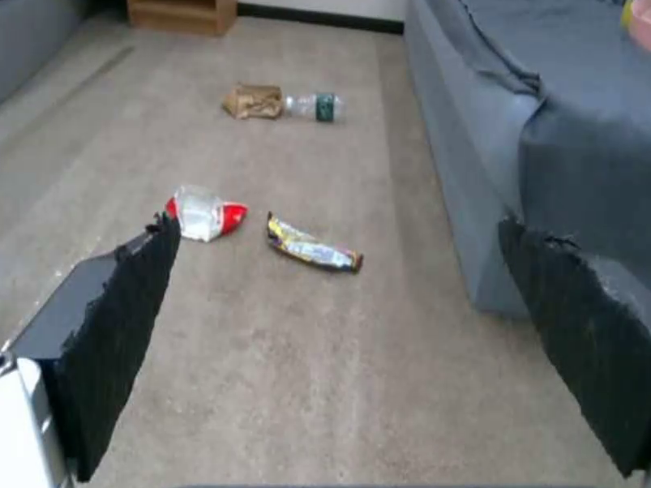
pixel (584, 68) camera depth (centimetres) ... 63.8
pixel (494, 470) camera depth (centimetres) ... 53.3
pixel (465, 63) camera depth (centimetres) ... 77.8
